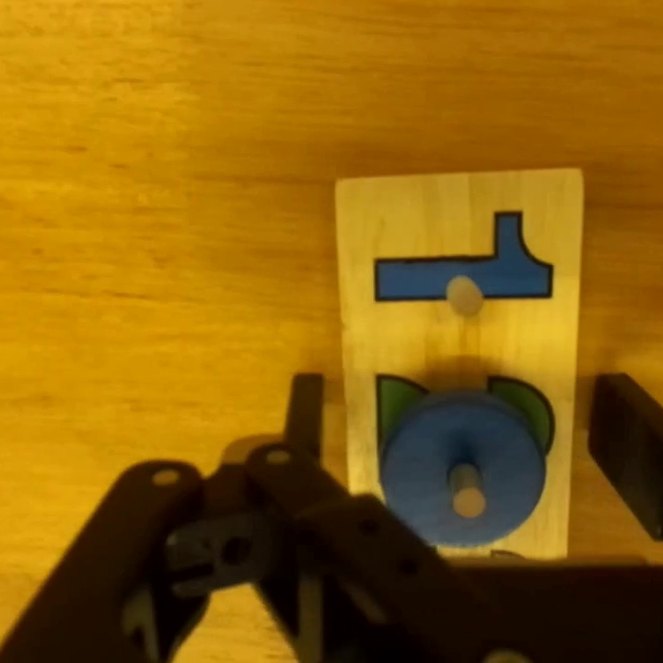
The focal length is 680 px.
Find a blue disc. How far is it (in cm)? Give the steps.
Position in the image: (459, 429)
Endpoints: (405, 414), (522, 522)
Span in the image = sqrt((522 - 405)^2 + (522 - 414)^2) = 159 px
True span: about 3.8 cm
Distance from the camera = focal length * true span / span in the image = 680 * 3.8 / 159 = 16.3 cm
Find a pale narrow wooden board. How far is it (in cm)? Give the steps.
Position in the image: (406, 217)
Endpoints: (343, 363), (575, 363)
Span in the image = 575 - 343 = 232 px
True span: about 5.7 cm
Distance from the camera = focal length * true span / span in the image = 680 * 5.7 / 232 = 16.7 cm
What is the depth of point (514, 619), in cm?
7.9
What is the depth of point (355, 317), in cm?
16.6
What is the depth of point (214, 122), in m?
0.158
